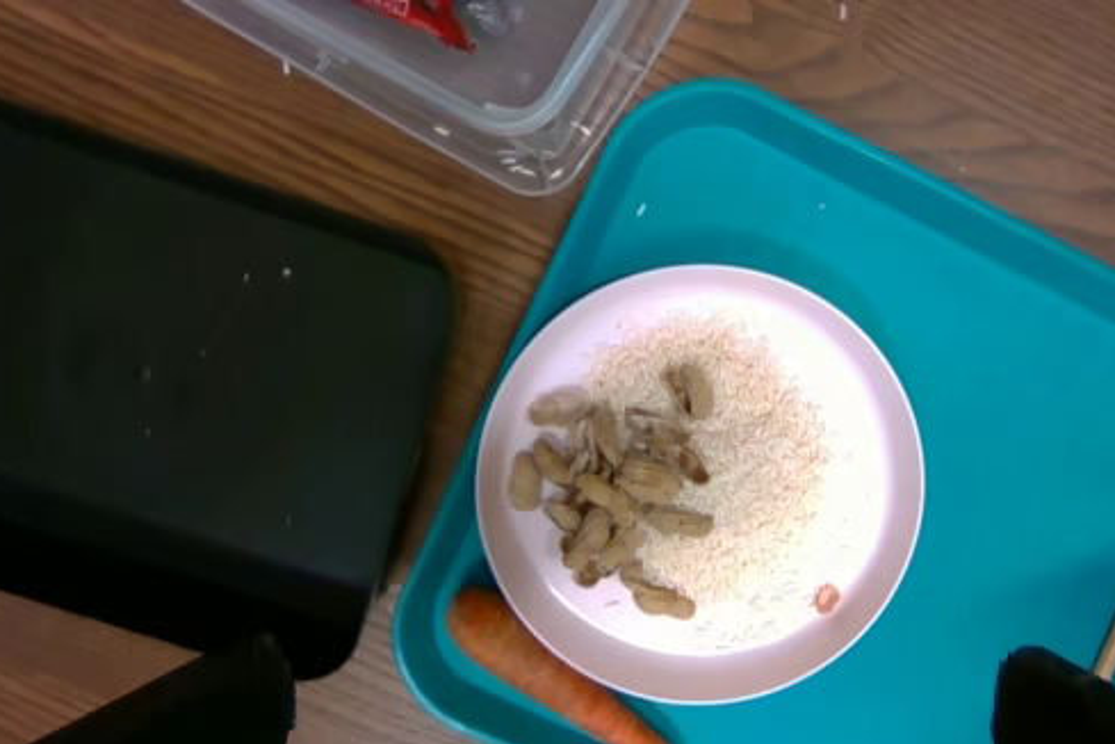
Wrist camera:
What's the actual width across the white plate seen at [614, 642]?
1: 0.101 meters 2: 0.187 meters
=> 2: 0.187 meters
